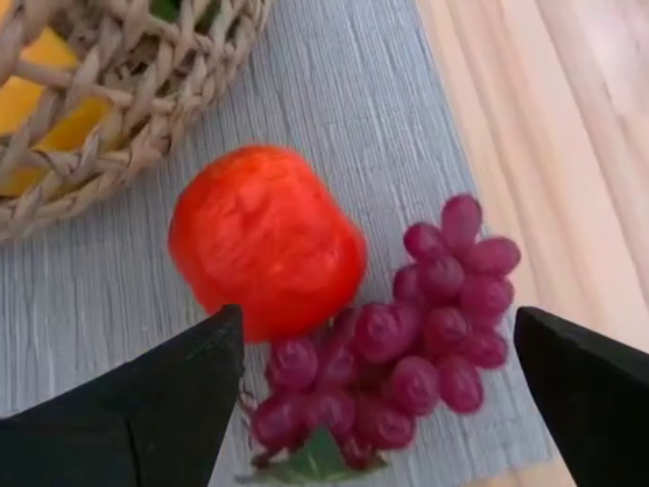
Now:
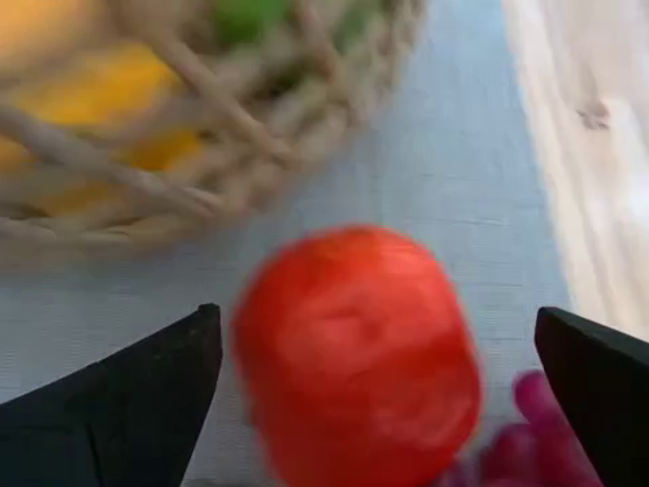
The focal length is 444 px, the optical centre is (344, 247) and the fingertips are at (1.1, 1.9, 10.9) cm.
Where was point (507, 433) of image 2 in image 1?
[401, 273]
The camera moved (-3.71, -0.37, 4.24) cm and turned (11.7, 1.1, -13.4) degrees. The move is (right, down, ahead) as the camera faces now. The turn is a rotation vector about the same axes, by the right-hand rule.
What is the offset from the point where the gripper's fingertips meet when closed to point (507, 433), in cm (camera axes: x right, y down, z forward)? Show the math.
Same point in image 1: (401, 273)
Lens distortion: small
Without the rotation = (401, 273) rotated by (-11.7, -1.1, 13.4) degrees = (376, 378)
Shift in x = 376 - 507 = -131 px
Pixels from centre = 376 - 344 = 32 px
Depth = (focal length * move right - pixels from centre * move ahead) / shift = (444 * (-3.71) - 32 * 4.24) / (-131) = (-1647.24 - 135.68) / (-131) = -1782.92 / (-131) = 13.6 cm
Right of the camera = (x - centre x) * depth / focal length = (507 - 344) * 13.6 / 444 = 5.0 cm
Down from the camera = (y - centre y) * depth / focal length = (433 - 247) * 13.6 / 444 = 5.7 cm
From the fingertips = (right, down, depth) - fingertips = (5.0, 5.7, 13.6) - (1.1, 1.9, 10.9) = (3.9, 3.8, 2.7) cm
Would the fingertips close on that exact spot? no
